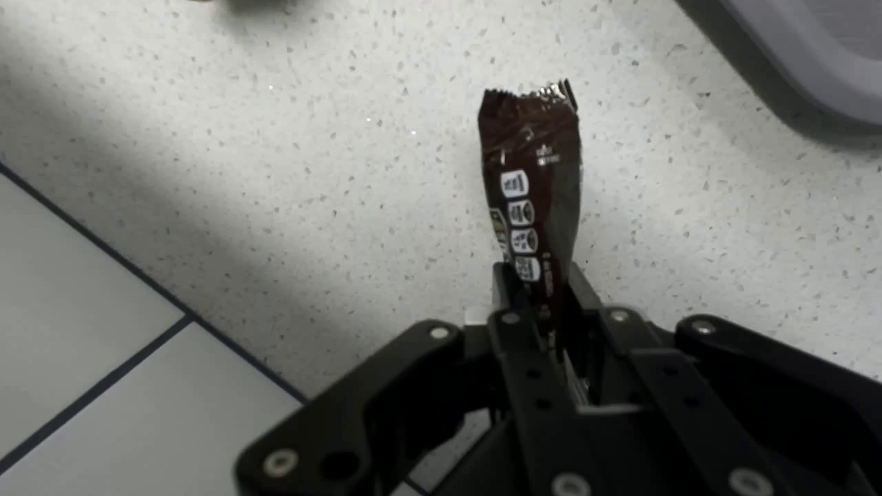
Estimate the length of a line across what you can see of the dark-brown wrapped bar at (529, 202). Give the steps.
Physical size ≈ 2.6 cm
Edge pixels: (488, 206), (580, 198)
Size in the image = √((580 - 488)² + (206 - 198)²) = 92 px
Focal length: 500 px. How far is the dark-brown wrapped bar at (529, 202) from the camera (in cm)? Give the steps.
Distance = focal length × physical size / size in the image = 500 × 2.6 / 92 = 14.1 cm
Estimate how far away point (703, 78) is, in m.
0.189
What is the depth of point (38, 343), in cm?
20.6
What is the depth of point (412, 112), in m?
0.212
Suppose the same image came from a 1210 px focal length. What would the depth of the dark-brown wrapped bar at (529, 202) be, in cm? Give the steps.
Distance = focal length × physical size / size in the image = 1210 × 2.6 / 92 = 34.2 cm
